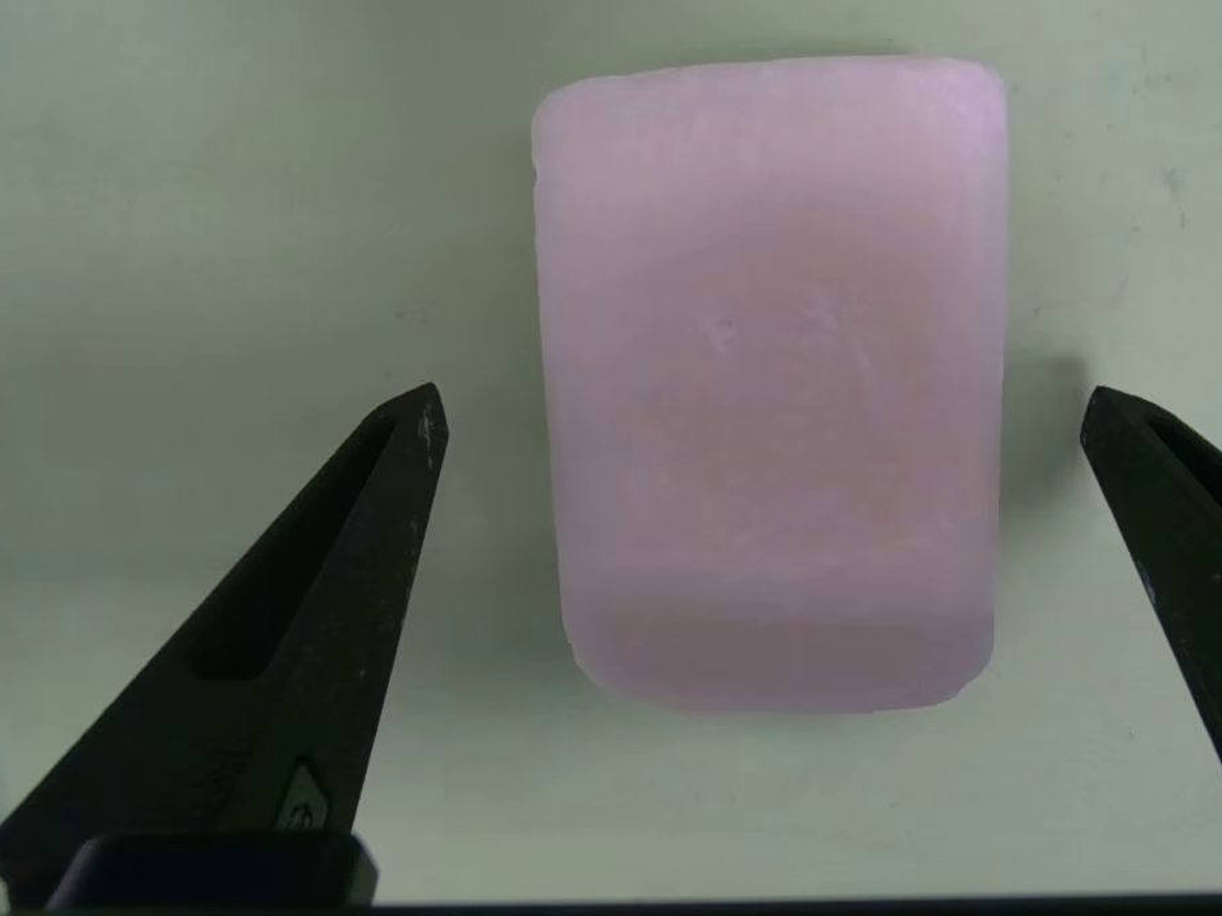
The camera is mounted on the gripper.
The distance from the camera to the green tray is 14.0 centimeters.
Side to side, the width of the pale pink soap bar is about 5.9 centimeters.
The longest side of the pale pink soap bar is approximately 8.5 centimeters.
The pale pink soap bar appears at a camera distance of 10.9 centimeters.
